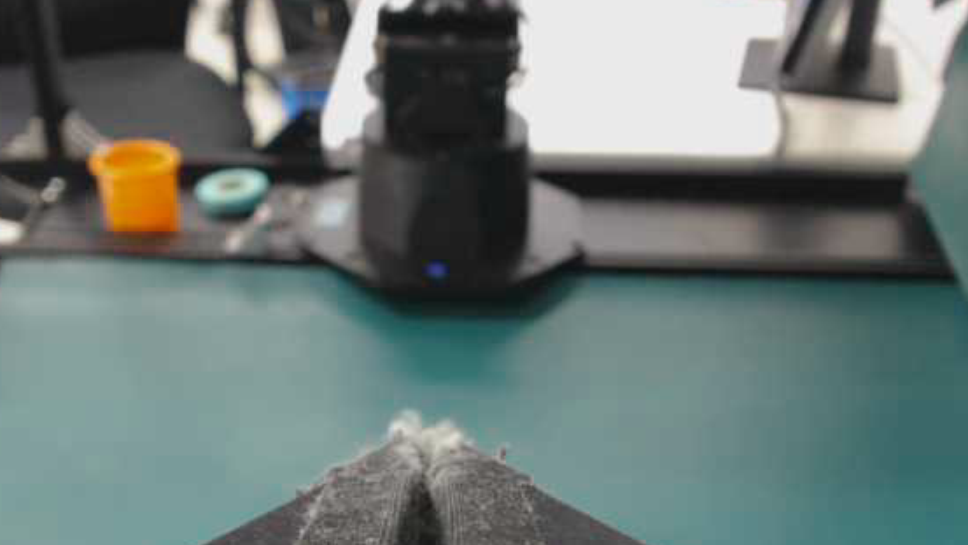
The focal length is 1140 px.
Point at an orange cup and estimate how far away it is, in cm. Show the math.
Position in the image: (137, 170)
Endpoints: (98, 186), (177, 186)
Apparent size = 177 - 98 = 79 px
Real size ≈ 5.8 cm
Depth = focal length * real size / apparent size = 1140 * 5.8 / 79 = 83.7 cm
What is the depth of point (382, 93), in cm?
75.4
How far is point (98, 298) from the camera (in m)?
0.780
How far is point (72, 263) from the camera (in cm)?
82.1
